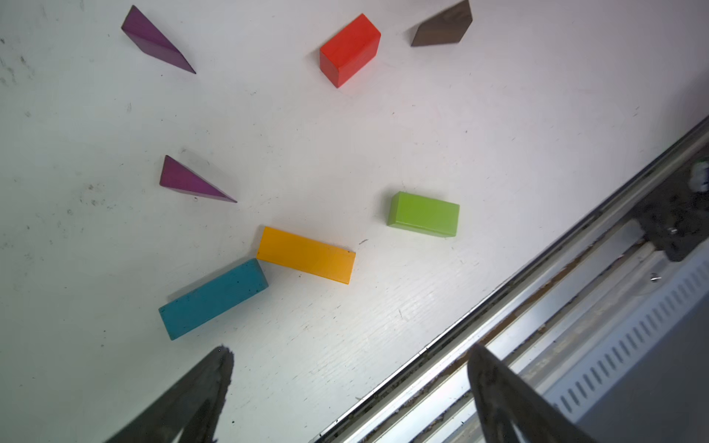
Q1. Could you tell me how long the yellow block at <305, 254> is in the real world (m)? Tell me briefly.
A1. Roughly 0.09 m at its longest.

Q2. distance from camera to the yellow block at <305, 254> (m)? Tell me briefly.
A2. 0.23 m from the camera.

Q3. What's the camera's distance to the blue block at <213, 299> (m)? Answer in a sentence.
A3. It's about 0.22 m away.

